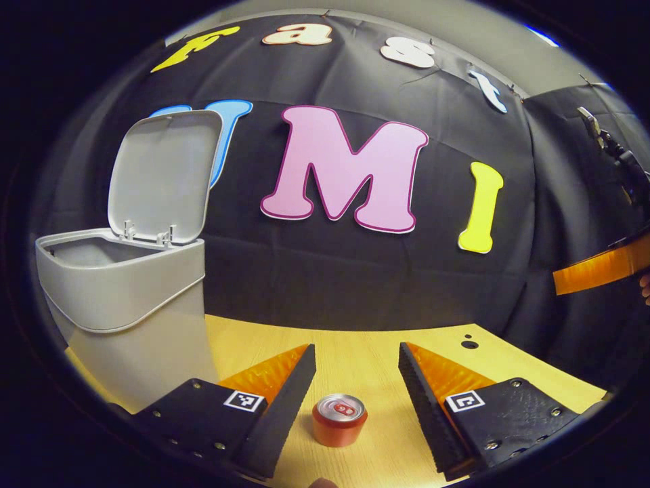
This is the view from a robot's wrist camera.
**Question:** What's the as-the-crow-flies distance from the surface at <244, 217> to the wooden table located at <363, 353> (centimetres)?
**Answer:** Somewhere around 45.5 cm.

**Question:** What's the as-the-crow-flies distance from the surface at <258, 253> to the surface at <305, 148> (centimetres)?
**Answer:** Somewhere around 28.9 cm.

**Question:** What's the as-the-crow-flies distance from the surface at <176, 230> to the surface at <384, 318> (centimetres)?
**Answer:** Somewhere around 54.8 cm.

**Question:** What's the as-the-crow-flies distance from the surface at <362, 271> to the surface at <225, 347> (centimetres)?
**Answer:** Somewhere around 39.5 cm.

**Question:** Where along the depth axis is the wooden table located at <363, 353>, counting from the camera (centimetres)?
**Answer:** 45.6 cm or so.

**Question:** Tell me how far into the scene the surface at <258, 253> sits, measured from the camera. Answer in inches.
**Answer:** I'd say 19.3 in.

